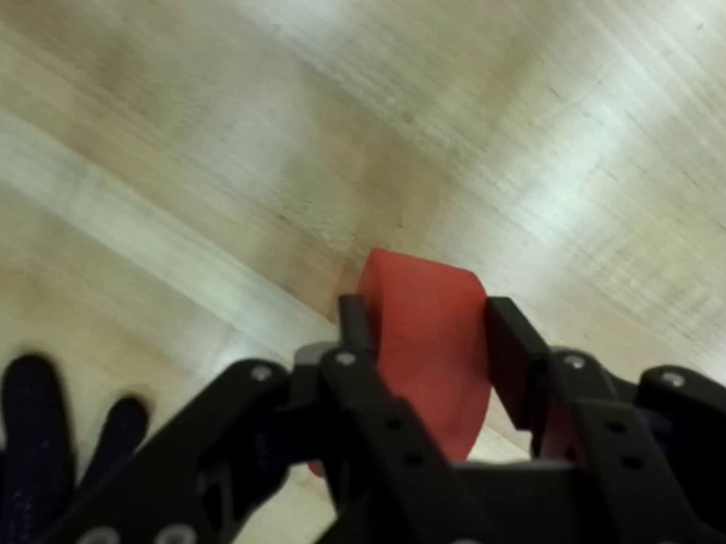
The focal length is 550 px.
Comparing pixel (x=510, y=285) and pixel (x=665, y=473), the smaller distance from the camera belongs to pixel (x=665, y=473).
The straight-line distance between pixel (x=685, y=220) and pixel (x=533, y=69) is 8.7 cm.
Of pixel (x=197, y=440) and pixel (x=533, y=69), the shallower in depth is pixel (x=197, y=440).
